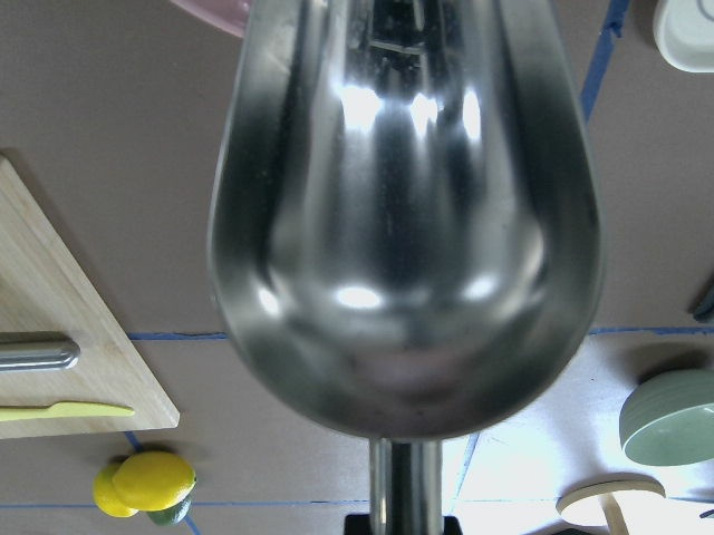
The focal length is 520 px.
The spot at <292, 149> is at a depth of 0.134 m.
The image puts the spot at <133, 200> at a depth of 0.347 m.
Seen from the camera, the spot at <333, 261> lies at a depth of 0.132 m.
